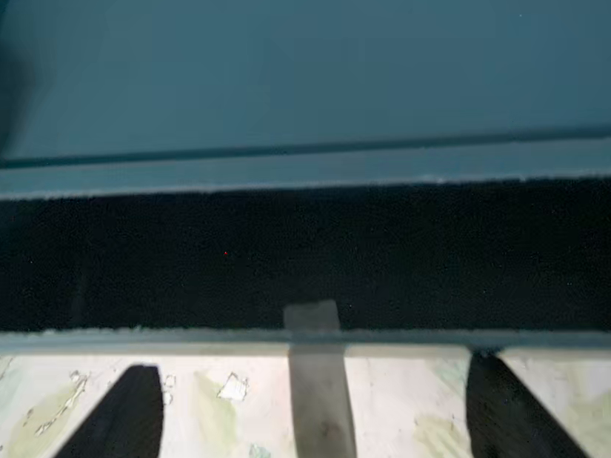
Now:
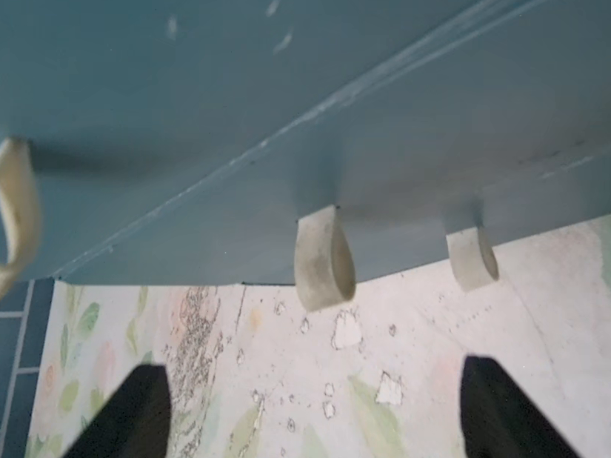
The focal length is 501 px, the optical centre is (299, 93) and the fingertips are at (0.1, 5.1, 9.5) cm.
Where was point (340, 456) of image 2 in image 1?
[169, 438]
